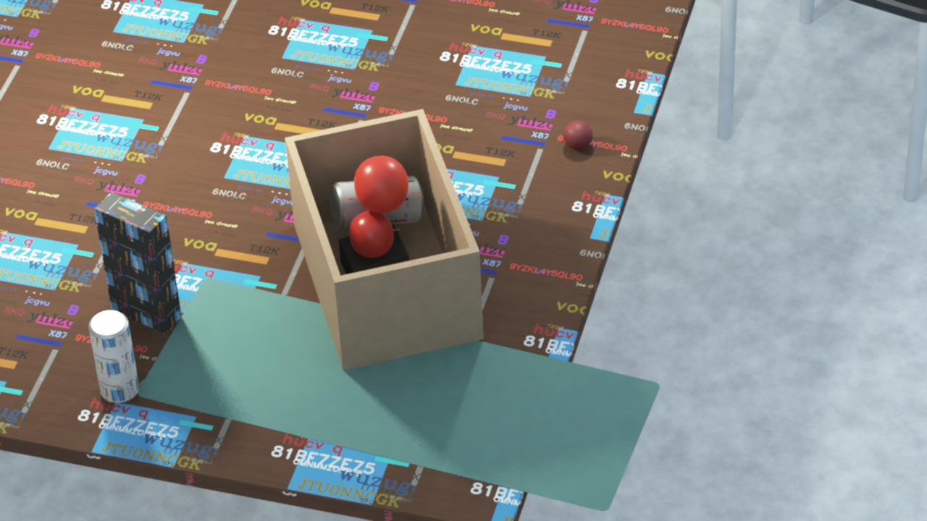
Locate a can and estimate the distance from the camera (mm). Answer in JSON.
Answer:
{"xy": [114, 356], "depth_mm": 3906}

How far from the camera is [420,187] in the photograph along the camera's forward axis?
4.116m

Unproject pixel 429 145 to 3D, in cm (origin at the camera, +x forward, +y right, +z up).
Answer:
(407.0, -4.7, 16.0)

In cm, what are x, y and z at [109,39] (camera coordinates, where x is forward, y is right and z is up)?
(452.2, -54.7, 34.2)

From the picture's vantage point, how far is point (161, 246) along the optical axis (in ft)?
13.017

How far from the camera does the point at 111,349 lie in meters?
3.896

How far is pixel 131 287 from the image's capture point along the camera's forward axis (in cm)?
403.7

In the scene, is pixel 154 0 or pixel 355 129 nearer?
pixel 355 129

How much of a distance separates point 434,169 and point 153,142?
19.88 inches

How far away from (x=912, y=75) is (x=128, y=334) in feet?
7.361

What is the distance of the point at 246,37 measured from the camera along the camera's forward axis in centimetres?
451.4

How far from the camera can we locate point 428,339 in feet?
13.149

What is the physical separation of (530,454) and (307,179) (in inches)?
21.64

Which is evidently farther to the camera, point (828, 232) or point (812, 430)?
point (828, 232)

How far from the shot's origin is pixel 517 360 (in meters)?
4.005

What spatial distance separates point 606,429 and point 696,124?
1765mm

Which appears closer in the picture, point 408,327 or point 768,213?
point 408,327

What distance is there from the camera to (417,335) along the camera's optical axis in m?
3.996
